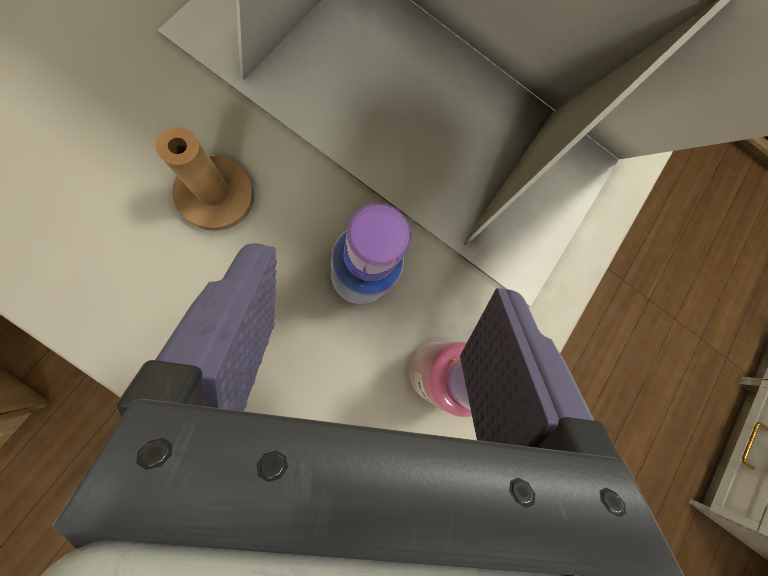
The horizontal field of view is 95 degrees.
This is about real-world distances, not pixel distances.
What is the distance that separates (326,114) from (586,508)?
34.4 cm

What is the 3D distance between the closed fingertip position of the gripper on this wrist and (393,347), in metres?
0.183

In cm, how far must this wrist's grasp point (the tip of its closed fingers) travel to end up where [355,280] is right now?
11.2

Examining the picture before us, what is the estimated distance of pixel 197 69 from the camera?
31.8cm

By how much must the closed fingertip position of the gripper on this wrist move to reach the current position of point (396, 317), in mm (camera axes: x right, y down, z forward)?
(13, 19, 181)

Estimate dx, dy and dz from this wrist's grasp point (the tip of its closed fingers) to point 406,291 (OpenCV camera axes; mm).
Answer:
(22, -4, 186)

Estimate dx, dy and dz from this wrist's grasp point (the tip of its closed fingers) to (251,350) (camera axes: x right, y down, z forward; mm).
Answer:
(-37, 11, -28)

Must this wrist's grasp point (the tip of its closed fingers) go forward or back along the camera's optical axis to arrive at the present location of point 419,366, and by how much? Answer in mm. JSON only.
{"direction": "forward", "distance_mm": 144}

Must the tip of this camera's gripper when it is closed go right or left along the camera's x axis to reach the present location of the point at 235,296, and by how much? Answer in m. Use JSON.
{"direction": "left", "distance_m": 0.037}

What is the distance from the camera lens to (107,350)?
0.274 metres

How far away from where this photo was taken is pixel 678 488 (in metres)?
1.226

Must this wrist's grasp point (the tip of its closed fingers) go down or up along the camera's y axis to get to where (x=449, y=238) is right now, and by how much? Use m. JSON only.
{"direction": "up", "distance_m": 0.053}

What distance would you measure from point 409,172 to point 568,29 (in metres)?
0.152

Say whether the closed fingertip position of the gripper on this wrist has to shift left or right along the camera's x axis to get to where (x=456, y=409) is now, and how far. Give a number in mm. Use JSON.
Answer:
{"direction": "right", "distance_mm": 51}

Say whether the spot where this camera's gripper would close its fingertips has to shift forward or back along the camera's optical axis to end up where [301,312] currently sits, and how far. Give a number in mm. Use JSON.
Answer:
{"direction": "forward", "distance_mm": 169}

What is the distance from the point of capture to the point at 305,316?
0.301 meters

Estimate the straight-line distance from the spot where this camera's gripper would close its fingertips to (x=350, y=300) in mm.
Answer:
167

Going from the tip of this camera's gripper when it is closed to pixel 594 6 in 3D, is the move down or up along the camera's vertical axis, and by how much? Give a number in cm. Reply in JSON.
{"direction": "up", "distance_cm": 16.7}

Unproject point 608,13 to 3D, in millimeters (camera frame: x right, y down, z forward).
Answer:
(126, -154, 198)

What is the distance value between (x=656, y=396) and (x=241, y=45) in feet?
5.178
